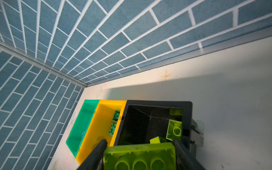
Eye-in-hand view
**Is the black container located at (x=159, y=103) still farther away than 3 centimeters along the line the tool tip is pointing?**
yes

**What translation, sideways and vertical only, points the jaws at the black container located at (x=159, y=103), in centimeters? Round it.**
The move is 3 centimeters right and 0 centimeters up.

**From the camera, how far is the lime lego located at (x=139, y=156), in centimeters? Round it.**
Estimated at 8 centimeters.

